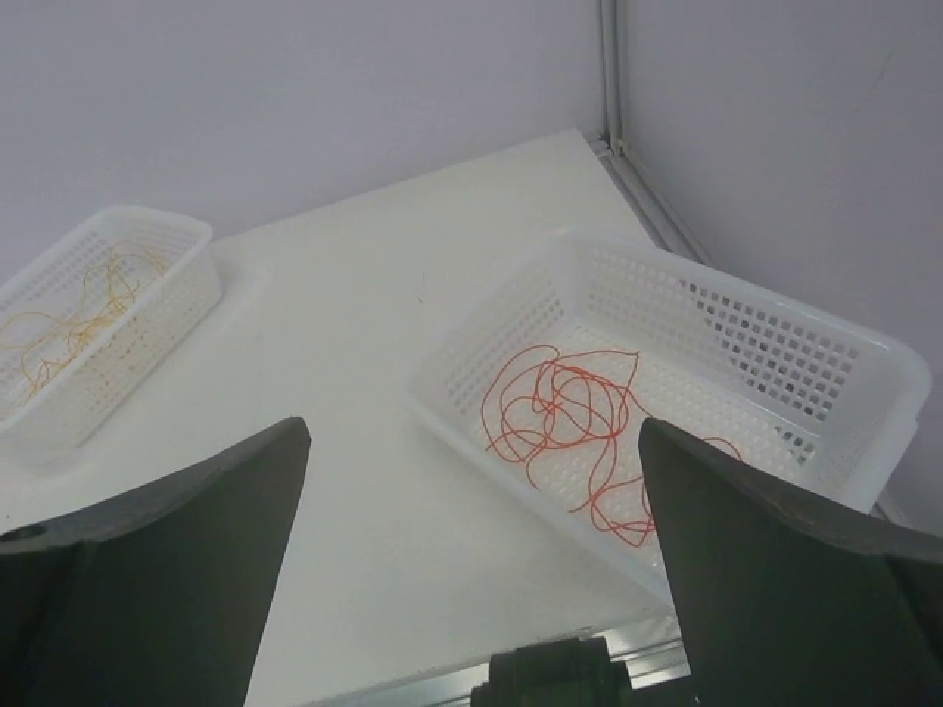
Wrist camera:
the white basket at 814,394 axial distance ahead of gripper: 204 mm
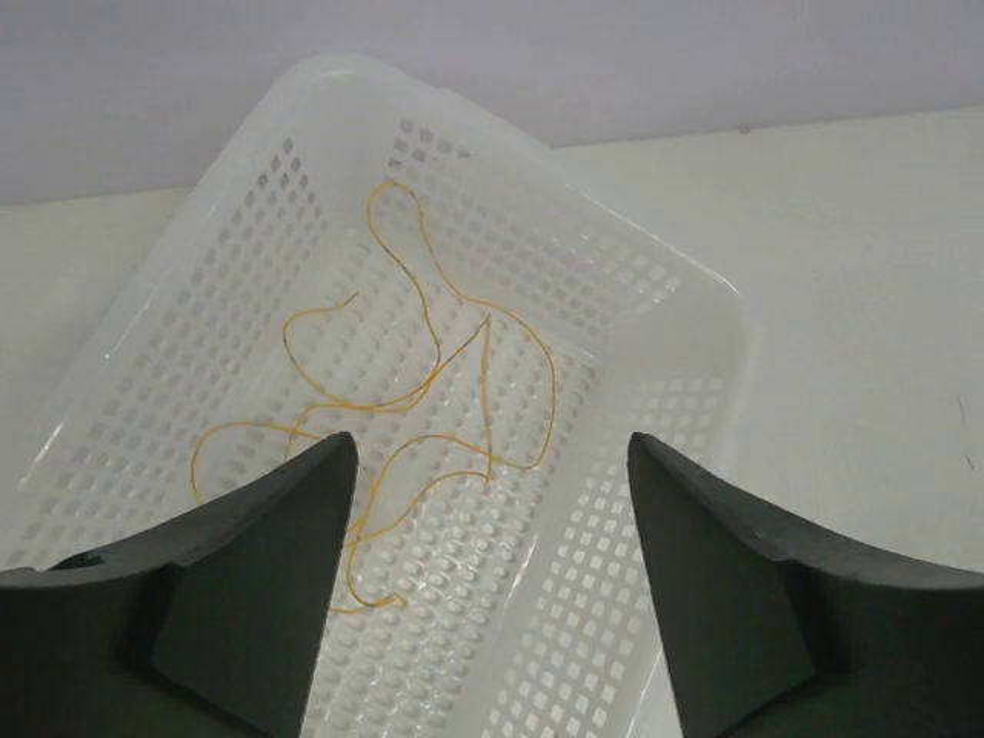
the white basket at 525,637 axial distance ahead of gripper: 21 mm
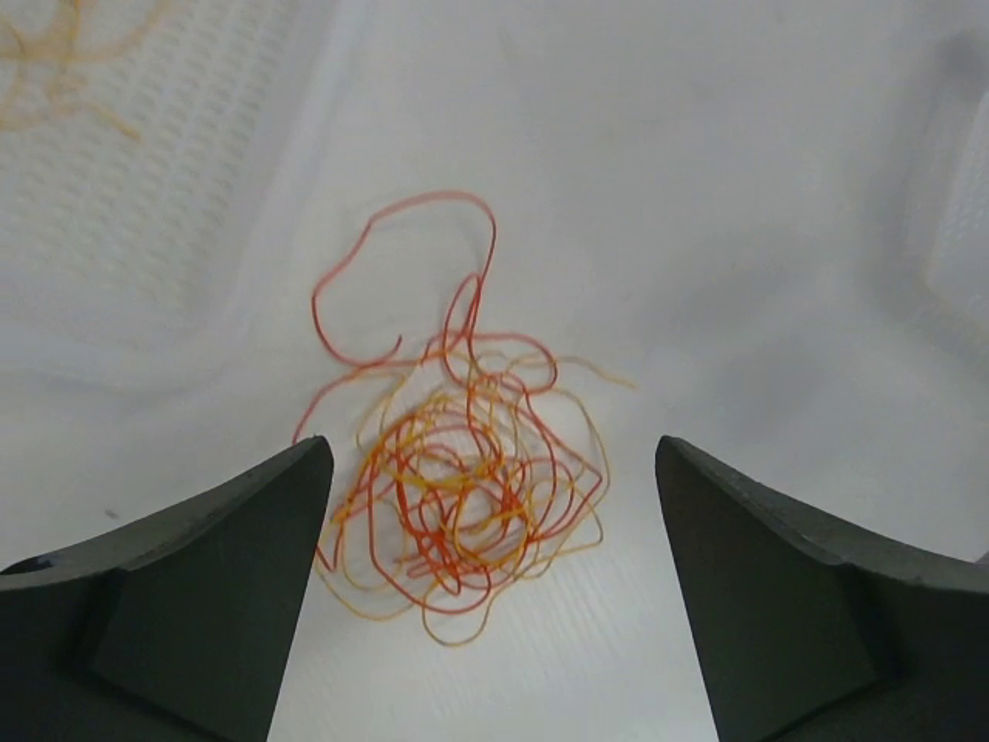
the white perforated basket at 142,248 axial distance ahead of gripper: 163 mm
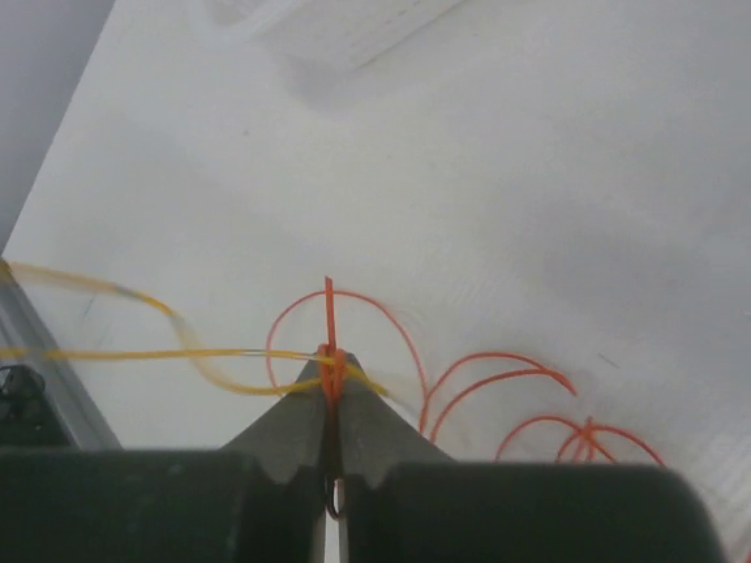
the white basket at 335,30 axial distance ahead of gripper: 221 mm
